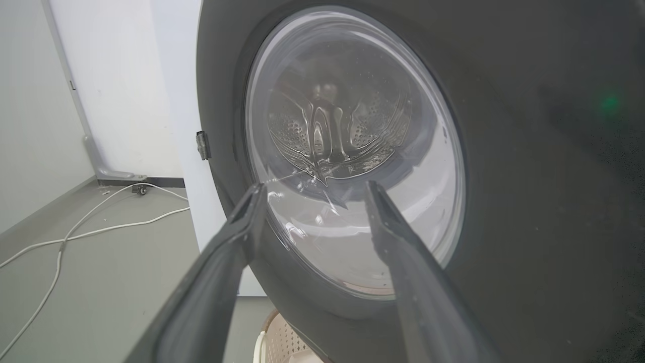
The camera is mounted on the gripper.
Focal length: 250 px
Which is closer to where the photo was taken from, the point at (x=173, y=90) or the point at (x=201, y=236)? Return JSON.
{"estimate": "point at (x=173, y=90)"}
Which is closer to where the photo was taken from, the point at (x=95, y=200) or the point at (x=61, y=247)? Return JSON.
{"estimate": "point at (x=61, y=247)"}
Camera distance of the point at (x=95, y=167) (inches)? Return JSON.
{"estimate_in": 42.0}
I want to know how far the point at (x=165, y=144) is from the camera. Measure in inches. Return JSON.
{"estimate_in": 41.5}
